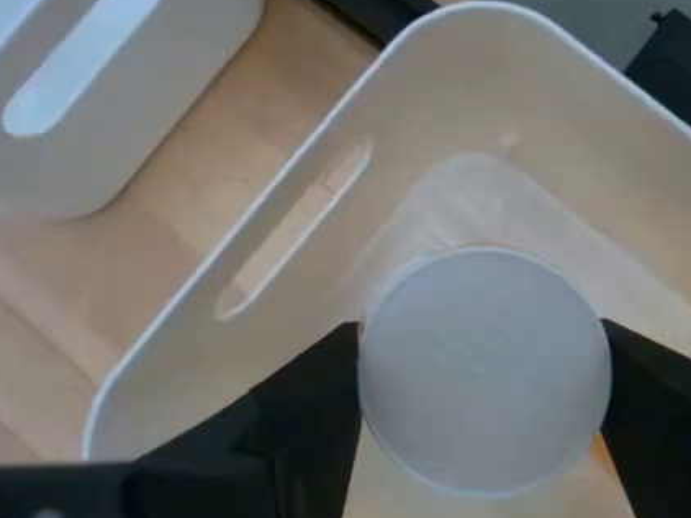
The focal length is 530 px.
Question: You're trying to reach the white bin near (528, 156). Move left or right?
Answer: Going by the photo, right.

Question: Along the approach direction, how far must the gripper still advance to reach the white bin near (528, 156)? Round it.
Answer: Approx. 0.09 m.

